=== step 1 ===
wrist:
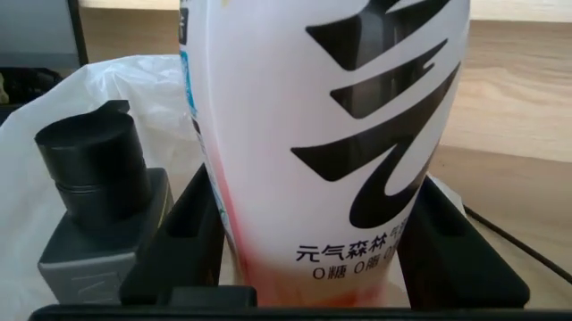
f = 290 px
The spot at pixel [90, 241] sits 97 millimetres from the camera.
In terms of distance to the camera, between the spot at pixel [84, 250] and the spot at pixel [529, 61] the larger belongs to the spot at pixel [529, 61].
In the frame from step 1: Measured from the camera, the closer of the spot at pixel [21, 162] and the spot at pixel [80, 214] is the spot at pixel [80, 214].
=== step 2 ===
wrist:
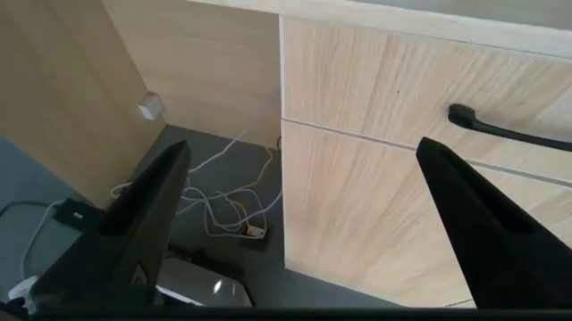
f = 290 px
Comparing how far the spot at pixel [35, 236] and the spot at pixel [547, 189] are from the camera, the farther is the spot at pixel [35, 236].
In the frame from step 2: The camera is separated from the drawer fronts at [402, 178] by 328 millimetres.
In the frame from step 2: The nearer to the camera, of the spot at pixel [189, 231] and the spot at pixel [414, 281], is the spot at pixel [414, 281].
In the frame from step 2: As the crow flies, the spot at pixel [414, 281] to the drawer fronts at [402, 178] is 492 millimetres.
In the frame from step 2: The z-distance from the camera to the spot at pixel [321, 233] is 590 millimetres.
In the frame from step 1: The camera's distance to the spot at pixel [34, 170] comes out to 149 millimetres.
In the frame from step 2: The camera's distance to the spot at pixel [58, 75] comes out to 890 millimetres.
